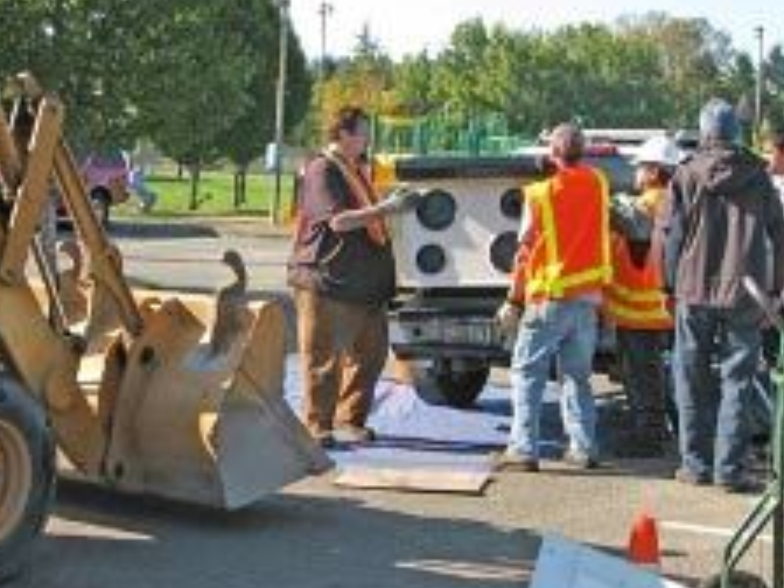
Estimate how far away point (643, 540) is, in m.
5.15
